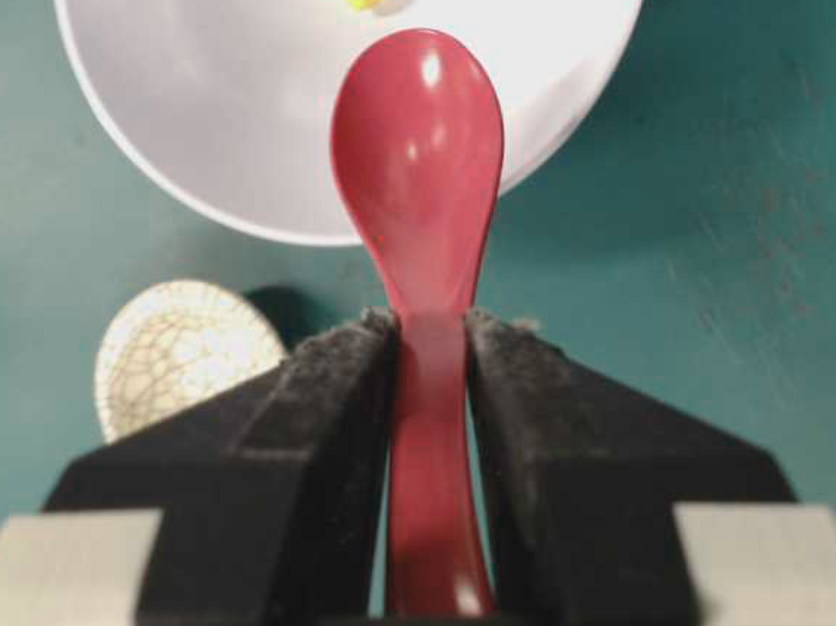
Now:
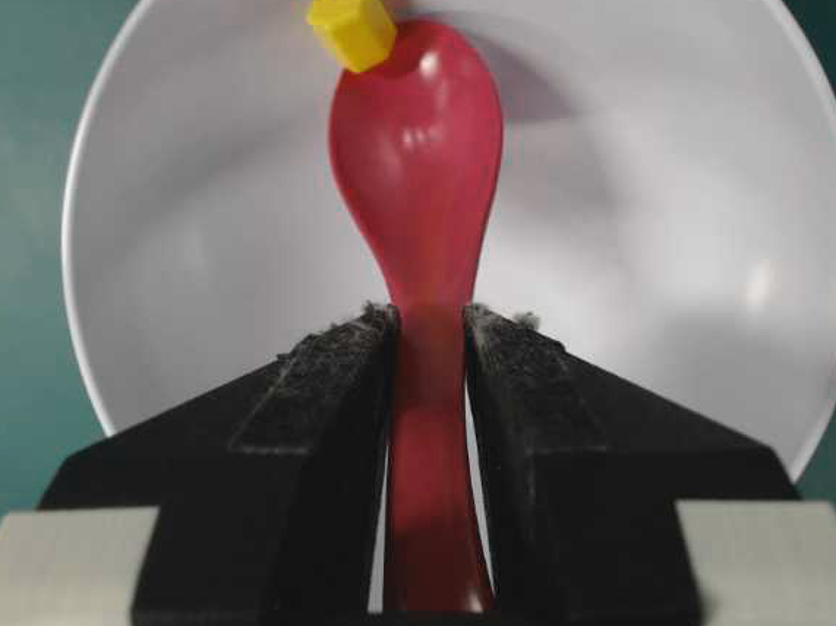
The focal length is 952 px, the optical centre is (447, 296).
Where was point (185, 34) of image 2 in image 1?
out of view
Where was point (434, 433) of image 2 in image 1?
moved
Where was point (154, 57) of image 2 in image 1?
out of view
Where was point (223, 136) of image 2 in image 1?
out of view
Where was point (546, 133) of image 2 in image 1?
out of view
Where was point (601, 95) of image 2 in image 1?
out of view
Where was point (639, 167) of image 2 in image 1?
out of view
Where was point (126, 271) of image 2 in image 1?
out of view
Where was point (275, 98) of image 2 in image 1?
out of view
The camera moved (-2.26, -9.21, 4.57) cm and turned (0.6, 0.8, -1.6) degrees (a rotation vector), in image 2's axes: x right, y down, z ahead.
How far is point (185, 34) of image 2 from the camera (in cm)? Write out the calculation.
Same point in image 1: out of view, so can't triangulate
Estimated depth ≈ 18.8 cm
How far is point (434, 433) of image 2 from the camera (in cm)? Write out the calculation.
Same point in image 1: it moved, so can't triangulate
Estimated depth ≈ 15.2 cm
